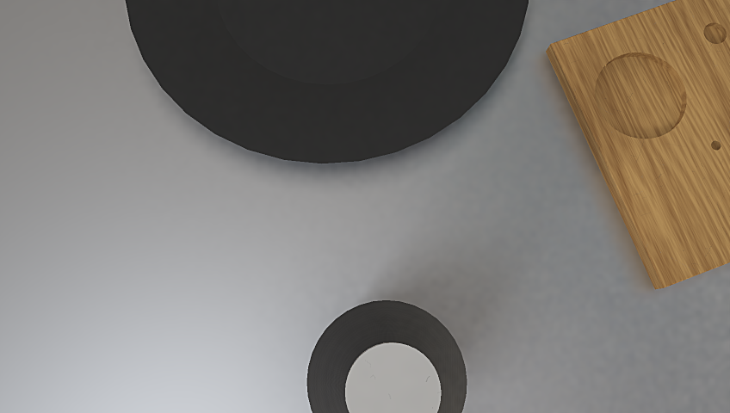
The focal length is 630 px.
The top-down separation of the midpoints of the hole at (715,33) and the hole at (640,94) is 6.3 cm.
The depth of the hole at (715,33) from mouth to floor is 0.5 cm.
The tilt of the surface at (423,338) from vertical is 29°.
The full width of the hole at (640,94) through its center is 5.5 cm.
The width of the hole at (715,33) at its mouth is 1.4 cm.
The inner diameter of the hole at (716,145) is 0.6 cm.
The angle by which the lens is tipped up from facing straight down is 12°.
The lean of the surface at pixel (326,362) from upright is 30°.
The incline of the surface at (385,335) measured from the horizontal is 61°.
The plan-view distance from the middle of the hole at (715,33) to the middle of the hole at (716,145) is 7.2 cm.
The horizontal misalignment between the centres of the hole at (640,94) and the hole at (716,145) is 5.2 cm.
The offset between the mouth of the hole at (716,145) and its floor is 0.4 cm.
